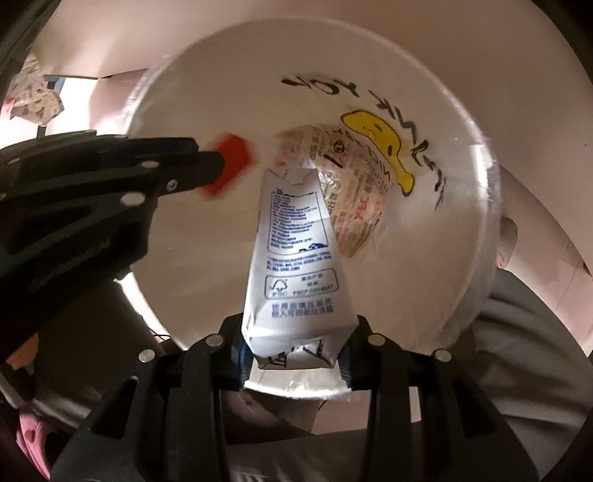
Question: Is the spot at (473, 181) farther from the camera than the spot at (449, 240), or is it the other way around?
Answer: the spot at (449, 240)

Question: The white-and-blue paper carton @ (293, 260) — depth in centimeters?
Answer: 8.3 centimeters

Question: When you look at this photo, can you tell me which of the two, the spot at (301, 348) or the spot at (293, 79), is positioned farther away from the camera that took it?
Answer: the spot at (293, 79)

